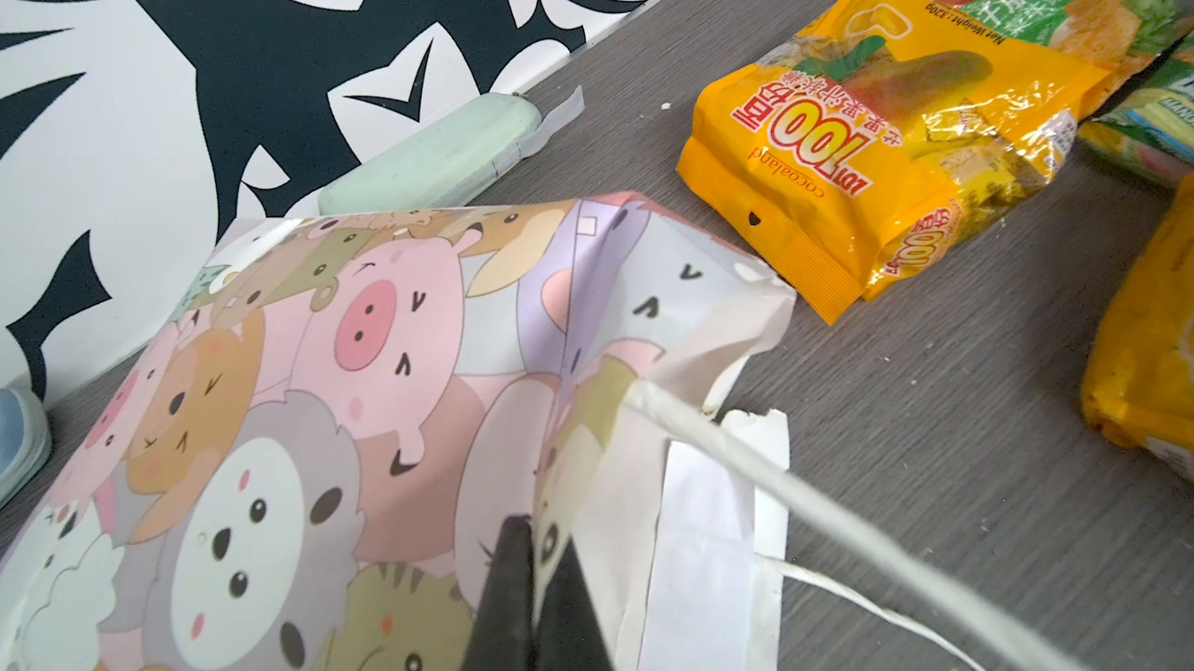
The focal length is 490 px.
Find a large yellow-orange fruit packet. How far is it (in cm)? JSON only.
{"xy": [867, 145], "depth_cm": 24.0}
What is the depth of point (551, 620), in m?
0.068
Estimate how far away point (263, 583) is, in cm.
13.3
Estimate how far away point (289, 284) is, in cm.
18.9
